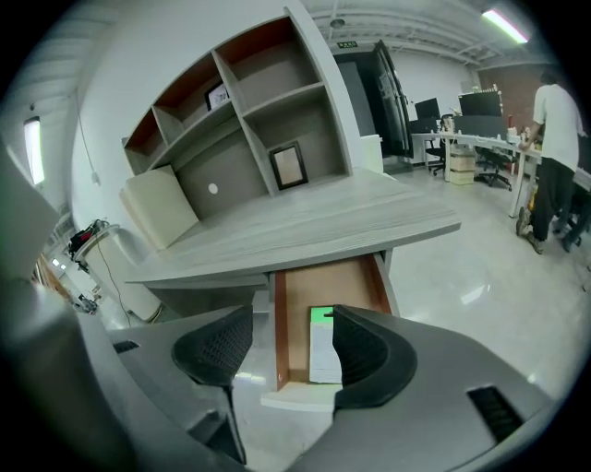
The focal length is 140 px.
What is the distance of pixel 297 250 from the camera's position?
17.2cm

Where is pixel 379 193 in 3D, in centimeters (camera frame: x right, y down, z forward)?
(15.8, -8.0, 23.1)

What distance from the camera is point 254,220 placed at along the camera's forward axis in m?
0.326

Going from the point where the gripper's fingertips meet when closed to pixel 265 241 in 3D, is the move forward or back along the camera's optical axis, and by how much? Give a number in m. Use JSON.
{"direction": "forward", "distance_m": 0.113}

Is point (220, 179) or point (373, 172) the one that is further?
point (220, 179)

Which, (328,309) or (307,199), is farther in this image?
(307,199)

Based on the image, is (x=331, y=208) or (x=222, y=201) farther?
(x=222, y=201)

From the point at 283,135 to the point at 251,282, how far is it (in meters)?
0.491

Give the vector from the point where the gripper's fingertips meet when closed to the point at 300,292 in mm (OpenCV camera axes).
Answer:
(20, 62, 164)

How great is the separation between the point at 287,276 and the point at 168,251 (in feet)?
1.501

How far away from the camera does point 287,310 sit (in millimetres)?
256

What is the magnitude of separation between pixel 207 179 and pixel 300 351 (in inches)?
28.05

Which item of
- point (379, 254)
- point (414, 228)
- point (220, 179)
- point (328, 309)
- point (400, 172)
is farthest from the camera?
point (400, 172)

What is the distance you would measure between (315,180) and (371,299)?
411 millimetres

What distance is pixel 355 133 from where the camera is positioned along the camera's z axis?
41.5cm

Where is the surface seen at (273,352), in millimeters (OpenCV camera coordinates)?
(-32, 181, 178)

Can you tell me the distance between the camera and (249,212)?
0.409m

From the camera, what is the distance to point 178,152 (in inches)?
17.48

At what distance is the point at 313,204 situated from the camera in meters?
0.286

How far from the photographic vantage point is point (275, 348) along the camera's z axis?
0.592 ft

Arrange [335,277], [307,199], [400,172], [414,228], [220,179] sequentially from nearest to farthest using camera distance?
[414,228]
[335,277]
[307,199]
[220,179]
[400,172]

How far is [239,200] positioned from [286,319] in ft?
1.748

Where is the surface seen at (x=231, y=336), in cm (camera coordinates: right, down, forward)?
(-3.7, 5.9, 6.7)

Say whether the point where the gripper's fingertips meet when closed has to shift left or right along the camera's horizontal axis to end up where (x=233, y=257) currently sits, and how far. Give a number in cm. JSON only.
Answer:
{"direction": "left", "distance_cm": 9.1}

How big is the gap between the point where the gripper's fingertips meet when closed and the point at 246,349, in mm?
47

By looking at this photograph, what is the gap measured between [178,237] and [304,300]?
0.621m

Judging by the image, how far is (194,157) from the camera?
0.494 meters
